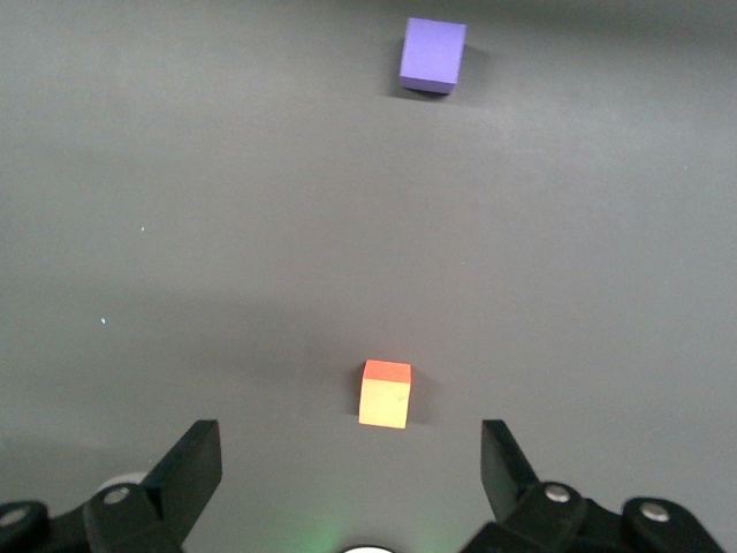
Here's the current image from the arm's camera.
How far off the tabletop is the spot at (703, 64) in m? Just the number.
0.000
